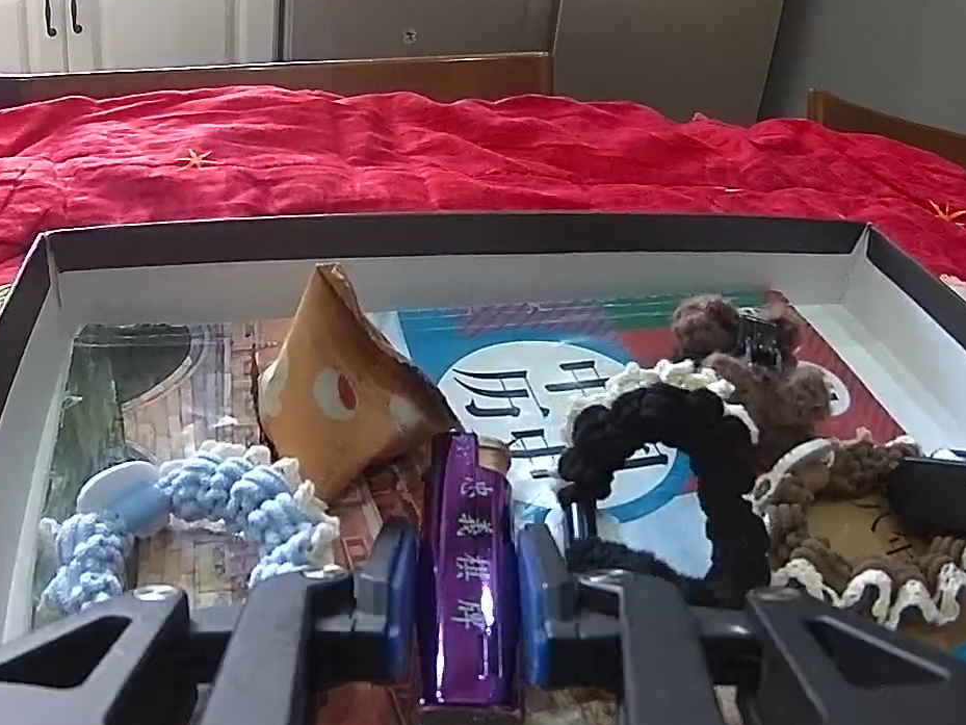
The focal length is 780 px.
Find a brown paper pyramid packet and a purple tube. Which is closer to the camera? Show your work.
Brown paper pyramid packet: pixel (343, 402), depth: about 17.8 cm
Purple tube: pixel (470, 571), depth: about 13.3 cm
Depths: 13.3 < 17.8
Closer to the camera: purple tube
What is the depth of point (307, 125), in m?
0.394
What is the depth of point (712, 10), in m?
1.280
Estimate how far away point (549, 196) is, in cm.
35.6
